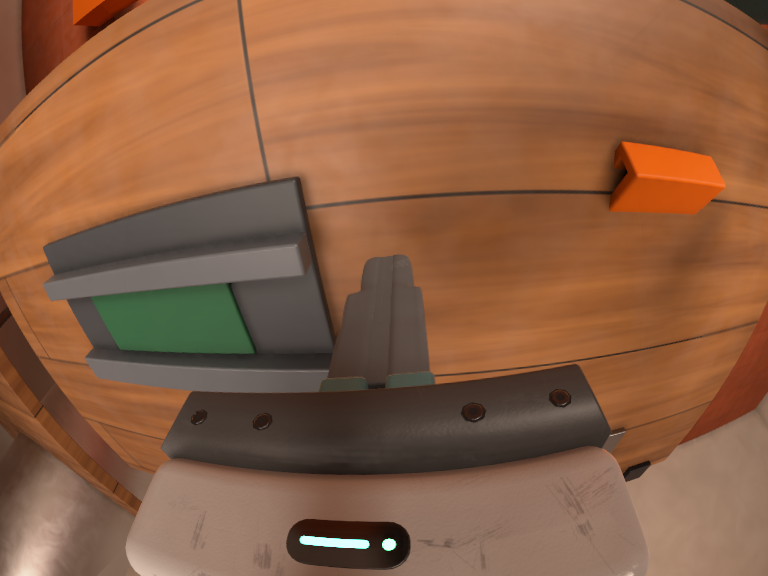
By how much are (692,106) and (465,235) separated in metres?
0.188

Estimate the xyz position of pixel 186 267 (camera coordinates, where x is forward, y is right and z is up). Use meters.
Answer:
(0.175, -0.119, 0.012)

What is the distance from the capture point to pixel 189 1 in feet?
0.374

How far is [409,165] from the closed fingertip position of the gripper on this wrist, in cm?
6.5

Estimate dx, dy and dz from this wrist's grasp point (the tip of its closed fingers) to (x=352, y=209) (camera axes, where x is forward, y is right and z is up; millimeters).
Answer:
(29, -21, 42)

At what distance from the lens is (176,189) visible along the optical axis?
0.177 meters

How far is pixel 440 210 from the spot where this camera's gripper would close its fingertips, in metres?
0.056

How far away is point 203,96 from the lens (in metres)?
0.147

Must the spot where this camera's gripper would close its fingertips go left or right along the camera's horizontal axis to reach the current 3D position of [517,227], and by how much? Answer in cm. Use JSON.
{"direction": "right", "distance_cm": 7.5}

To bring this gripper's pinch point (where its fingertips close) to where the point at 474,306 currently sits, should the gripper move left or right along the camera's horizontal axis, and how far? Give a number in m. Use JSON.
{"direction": "right", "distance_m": 0.056}

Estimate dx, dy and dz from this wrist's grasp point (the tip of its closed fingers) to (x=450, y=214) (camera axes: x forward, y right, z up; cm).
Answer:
(2.8, 3.4, 3.9)

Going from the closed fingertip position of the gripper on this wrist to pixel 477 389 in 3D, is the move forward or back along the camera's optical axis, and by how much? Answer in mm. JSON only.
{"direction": "back", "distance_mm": 91}

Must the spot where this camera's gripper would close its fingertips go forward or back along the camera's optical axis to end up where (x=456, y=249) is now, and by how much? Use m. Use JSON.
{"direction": "forward", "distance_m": 0.039}

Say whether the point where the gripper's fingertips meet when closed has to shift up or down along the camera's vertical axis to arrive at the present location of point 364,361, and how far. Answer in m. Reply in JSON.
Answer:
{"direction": "down", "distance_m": 0.023}

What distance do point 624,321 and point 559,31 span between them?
21.2 cm

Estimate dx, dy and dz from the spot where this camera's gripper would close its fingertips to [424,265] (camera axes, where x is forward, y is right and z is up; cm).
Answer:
(4.5, 2.1, 1.1)

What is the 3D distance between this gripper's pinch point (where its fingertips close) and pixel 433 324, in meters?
0.080

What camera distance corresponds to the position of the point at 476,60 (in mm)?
135

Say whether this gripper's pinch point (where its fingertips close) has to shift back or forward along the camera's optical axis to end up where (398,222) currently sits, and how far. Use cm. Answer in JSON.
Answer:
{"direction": "forward", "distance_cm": 3.2}

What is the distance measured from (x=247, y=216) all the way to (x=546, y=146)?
0.173 metres
